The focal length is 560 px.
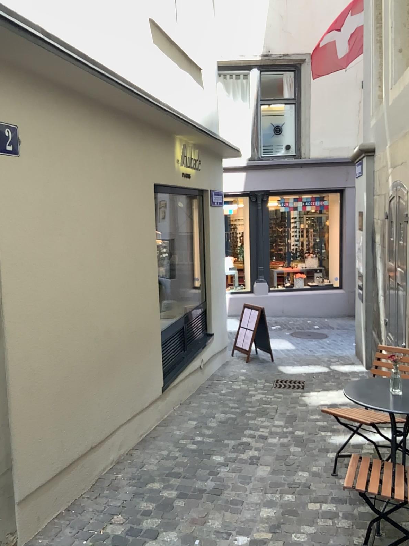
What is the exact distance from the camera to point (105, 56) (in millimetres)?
3969

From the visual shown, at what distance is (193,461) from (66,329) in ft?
4.97

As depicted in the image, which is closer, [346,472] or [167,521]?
[346,472]

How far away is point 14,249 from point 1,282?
230 millimetres

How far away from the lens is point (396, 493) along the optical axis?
2534 millimetres

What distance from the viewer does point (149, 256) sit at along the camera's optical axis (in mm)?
4755

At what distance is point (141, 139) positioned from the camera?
474cm

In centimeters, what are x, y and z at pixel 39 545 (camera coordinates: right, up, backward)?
(-85, -141, -286)

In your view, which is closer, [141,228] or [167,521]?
[167,521]

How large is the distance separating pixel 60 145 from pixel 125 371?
185cm

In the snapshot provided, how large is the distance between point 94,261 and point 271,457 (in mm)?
1992

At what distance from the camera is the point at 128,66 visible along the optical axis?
14.5 feet

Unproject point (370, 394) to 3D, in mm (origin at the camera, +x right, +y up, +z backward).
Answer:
(1033, -758, -3467)

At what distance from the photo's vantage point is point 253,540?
295 cm

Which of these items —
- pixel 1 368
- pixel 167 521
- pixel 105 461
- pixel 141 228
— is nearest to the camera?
pixel 1 368

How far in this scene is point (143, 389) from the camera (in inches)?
186

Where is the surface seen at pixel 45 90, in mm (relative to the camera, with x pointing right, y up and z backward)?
(-888, 1018, -3122)

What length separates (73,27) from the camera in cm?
352

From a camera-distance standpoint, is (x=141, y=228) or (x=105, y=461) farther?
(x=141, y=228)

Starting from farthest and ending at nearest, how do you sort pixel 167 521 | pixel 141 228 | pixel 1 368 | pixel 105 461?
pixel 141 228, pixel 105 461, pixel 167 521, pixel 1 368

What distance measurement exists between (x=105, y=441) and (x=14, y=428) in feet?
4.23

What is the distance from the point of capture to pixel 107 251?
3.92 m

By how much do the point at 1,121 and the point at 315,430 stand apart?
355 cm
